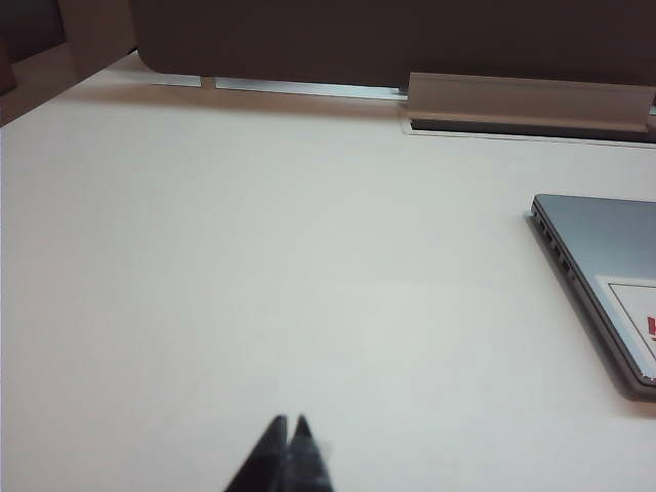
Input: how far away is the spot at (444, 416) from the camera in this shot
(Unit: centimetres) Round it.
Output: Roughly 26 centimetres.
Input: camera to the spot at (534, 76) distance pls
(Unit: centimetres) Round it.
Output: 71 centimetres from the camera.
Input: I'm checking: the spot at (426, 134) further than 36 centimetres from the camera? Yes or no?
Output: Yes.
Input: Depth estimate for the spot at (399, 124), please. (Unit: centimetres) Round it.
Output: I'd estimate 66 centimetres.
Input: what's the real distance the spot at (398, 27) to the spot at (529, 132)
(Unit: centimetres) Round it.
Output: Estimated: 24 centimetres.
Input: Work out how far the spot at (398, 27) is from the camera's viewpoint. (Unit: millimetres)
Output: 679 millimetres or so.
